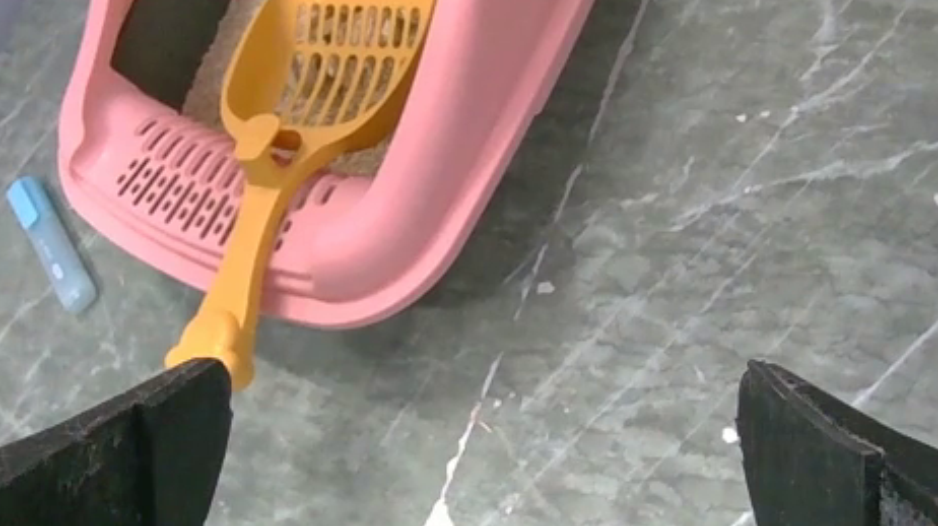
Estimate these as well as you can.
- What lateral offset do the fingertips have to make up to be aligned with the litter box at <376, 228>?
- 0.055 meters left.
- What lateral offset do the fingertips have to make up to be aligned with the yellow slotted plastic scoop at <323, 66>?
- 0.100 meters left.
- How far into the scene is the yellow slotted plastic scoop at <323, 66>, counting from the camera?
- Approx. 0.479 meters.
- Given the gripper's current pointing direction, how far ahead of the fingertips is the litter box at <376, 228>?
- Approx. 0.177 meters.
